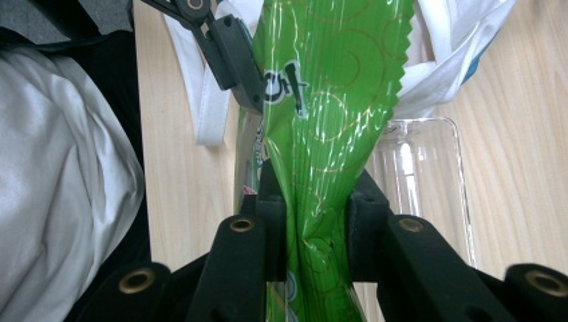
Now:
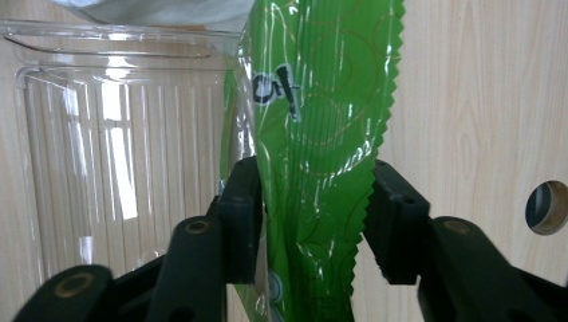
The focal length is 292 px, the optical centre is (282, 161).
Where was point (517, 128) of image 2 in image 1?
out of view
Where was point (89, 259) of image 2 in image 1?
hidden
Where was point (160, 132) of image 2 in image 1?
hidden
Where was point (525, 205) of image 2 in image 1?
out of view
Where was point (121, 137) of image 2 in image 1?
hidden
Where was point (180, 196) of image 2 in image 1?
hidden
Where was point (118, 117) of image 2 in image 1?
hidden
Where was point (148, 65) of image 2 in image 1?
hidden
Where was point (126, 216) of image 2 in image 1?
hidden
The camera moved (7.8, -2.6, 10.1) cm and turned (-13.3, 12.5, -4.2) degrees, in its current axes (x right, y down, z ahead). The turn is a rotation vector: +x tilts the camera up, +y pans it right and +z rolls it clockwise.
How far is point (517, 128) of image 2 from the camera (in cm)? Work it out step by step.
Same point in image 1: out of view, so can't triangulate
Depth ≈ 23.7 cm
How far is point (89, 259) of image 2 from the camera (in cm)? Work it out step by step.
Same point in image 1: hidden, so can't triangulate
Depth ≈ 19.4 cm
